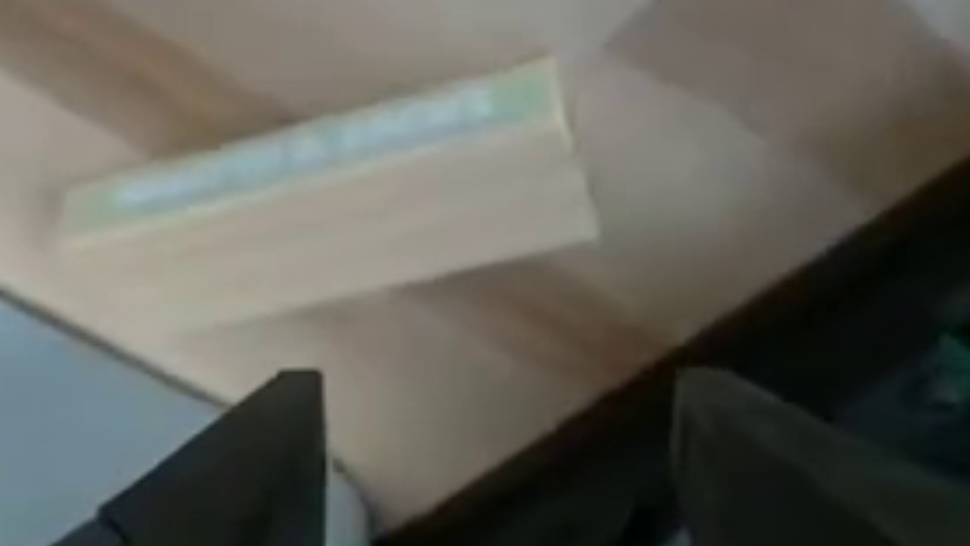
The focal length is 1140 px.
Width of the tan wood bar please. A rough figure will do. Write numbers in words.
three centimetres

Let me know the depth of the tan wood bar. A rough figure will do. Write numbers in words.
sixteen centimetres

